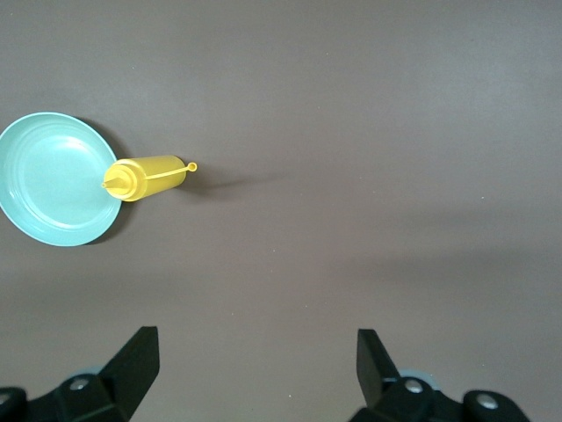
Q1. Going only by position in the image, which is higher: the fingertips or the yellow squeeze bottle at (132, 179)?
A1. the yellow squeeze bottle at (132, 179)

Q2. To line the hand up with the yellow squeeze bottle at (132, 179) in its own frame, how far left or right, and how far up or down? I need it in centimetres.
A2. left by 15 centimetres; up by 7 centimetres

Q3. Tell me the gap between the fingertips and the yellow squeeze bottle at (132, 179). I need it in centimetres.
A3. about 28 centimetres

